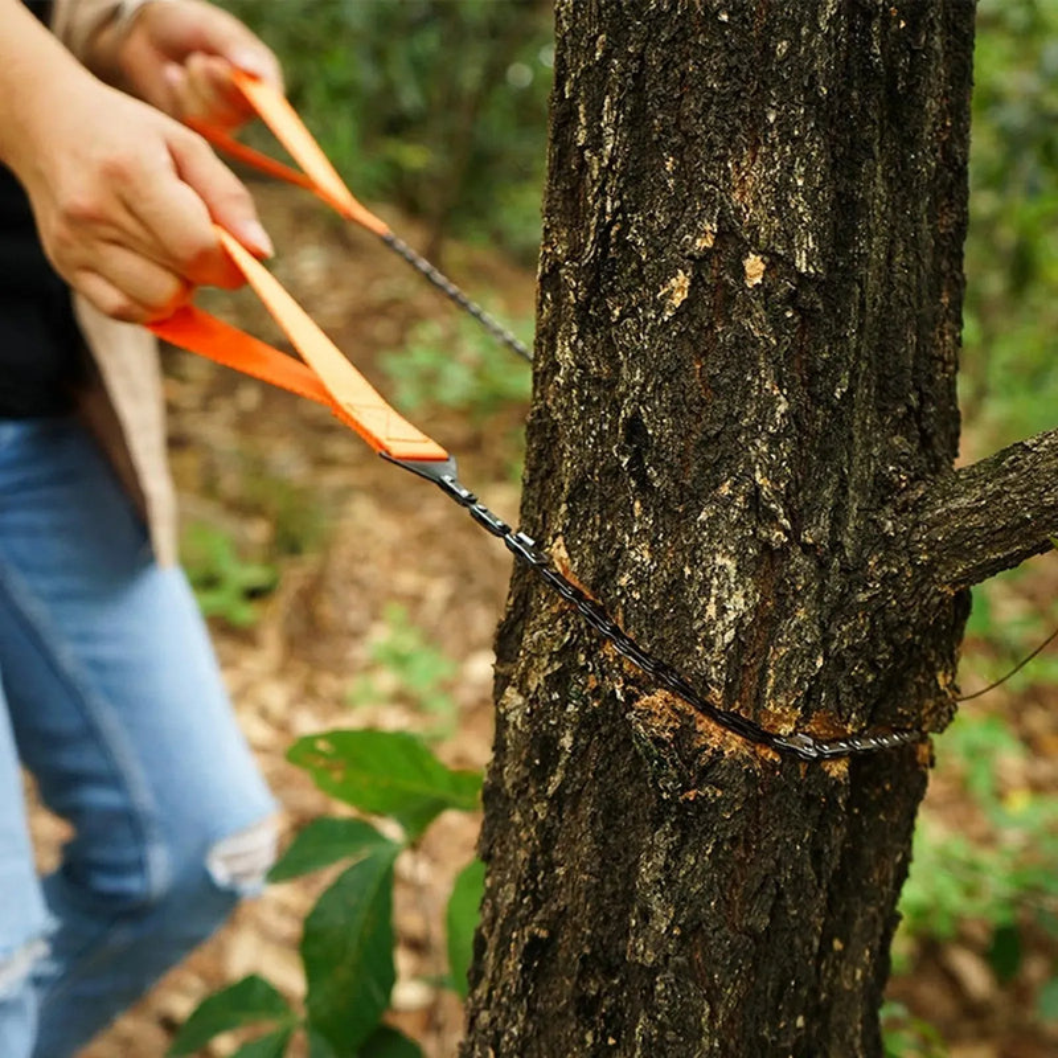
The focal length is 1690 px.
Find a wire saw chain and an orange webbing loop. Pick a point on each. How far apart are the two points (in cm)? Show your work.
Wire saw chain: at (631, 647), depth ≈ 74.0 cm
Orange webbing loop: at (294, 373), depth ≈ 80.8 cm
Offset in the image plane ≈ 20.2 cm
Depth offset = 80.8 - 74.0 = 6.8 cm
Straight-line distance = √(offset in the image plane² + depth offset²) = √(20.2² + 6.8²) = 21.3 cm
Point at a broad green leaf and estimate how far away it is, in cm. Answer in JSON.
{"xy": [386, 775], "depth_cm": 96.2}
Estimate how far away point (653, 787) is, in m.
0.75
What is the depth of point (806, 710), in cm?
74.6
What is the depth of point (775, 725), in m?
0.74
